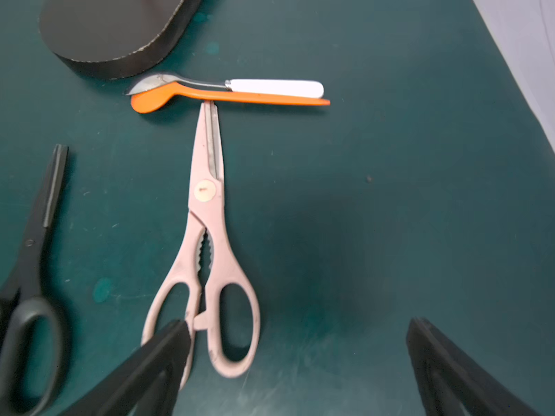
Advance the TCP 20 cm along its approach direction: would it remain short of the orange spoon at (240,97)? Answer in JSON. Answer: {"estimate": false}
How much do the fingers need to go left or right to get in line with the orange spoon at (240,97) in cm? Answer in JSON. Use signs: + is right. Answer: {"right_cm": -4}
The white-handled spoon at (276,88): lateral and vertical shift needed to align the TCP in cm? Answer in JSON. Use signs: + is right and down. Answer: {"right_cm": -1, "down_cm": -8}
In the picture from the camera on the wrist, what's the up/down difference between the orange spoon at (240,97) and the gripper's direction line in cm? Answer in JSON. Positive means down. Answer: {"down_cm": -8}
